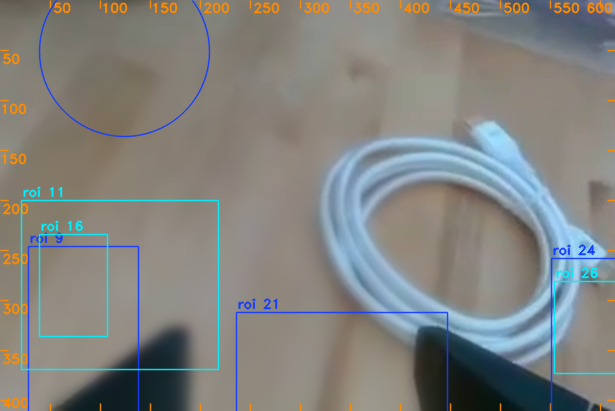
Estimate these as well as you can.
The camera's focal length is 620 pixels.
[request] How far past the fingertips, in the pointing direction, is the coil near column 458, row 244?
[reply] 23.3cm.
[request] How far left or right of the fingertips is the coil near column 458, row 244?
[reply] Right: 11.1cm.
